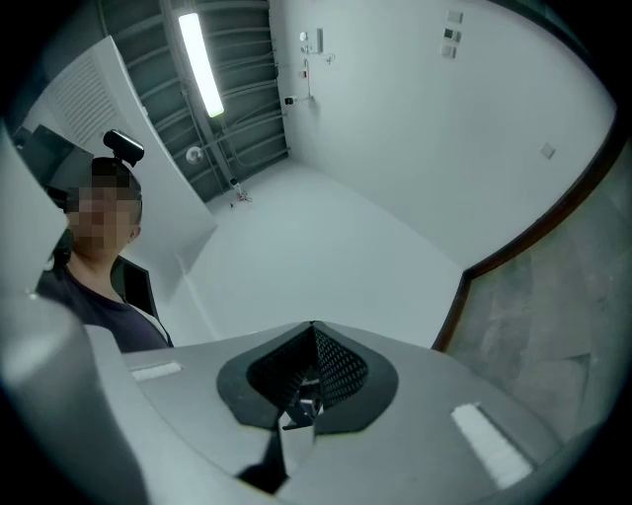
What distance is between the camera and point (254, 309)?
3.984 feet

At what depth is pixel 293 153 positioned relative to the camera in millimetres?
2279

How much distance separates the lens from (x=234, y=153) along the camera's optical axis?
68.79 inches

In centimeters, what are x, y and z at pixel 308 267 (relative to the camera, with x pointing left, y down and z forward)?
(6.2, 17.2, 139.4)

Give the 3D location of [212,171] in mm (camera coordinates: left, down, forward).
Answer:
(1432, -1099, 1713)

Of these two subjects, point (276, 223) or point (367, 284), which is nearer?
point (367, 284)

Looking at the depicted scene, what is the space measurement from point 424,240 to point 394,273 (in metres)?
0.626

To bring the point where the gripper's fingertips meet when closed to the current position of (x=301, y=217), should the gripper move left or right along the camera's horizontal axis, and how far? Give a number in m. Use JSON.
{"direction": "left", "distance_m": 0.149}

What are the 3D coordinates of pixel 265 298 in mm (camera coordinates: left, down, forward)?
(446, 437, 1263)

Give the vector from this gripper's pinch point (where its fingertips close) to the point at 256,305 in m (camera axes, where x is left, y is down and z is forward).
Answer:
(0.516, 0.443, 1.126)

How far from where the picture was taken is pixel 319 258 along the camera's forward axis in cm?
143.8

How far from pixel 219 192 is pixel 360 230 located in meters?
2.138

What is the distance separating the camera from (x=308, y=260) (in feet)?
4.687

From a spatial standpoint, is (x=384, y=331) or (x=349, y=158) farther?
(x=349, y=158)

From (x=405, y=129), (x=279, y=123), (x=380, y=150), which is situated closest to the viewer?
(x=405, y=129)

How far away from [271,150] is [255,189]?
0.808m

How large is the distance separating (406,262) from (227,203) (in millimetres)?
2359

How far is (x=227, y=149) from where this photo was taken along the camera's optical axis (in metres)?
1.655

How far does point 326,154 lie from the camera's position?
5.953ft

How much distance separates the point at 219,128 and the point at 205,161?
469 mm

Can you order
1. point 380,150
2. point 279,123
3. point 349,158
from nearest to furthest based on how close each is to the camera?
1. point 380,150
2. point 349,158
3. point 279,123

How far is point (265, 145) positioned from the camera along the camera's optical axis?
202.9cm

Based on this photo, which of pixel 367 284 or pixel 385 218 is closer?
pixel 367 284

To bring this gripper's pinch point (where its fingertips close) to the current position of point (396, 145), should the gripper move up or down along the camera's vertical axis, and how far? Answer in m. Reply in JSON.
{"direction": "up", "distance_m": 1.012}

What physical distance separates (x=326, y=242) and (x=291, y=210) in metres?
0.604

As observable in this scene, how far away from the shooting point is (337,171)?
189.6cm

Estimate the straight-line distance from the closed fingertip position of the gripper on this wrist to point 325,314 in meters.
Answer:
1.195
